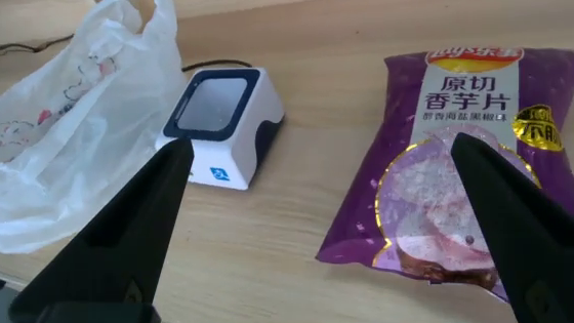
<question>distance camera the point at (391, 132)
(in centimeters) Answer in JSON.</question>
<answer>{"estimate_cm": 24.3}</answer>
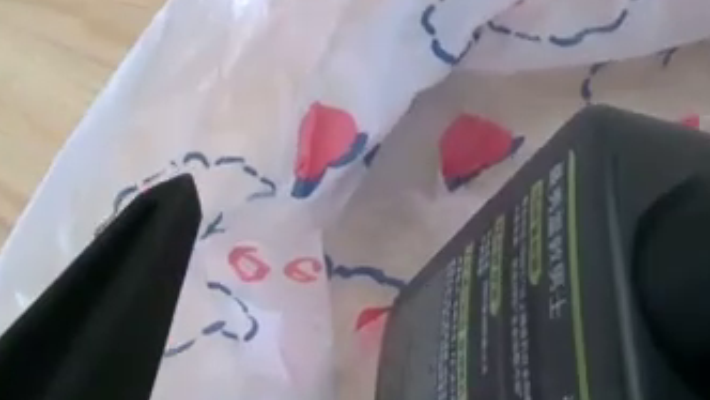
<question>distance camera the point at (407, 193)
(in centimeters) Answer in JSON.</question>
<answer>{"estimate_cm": 20.7}</answer>
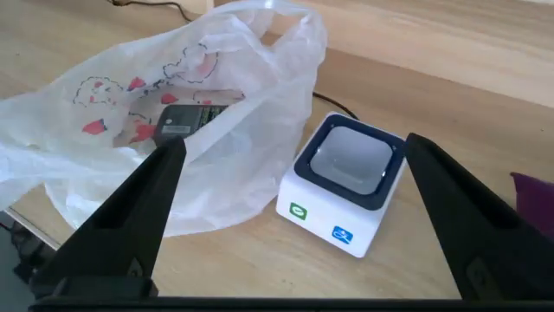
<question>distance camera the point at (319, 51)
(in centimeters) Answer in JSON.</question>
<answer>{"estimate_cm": 30.9}</answer>
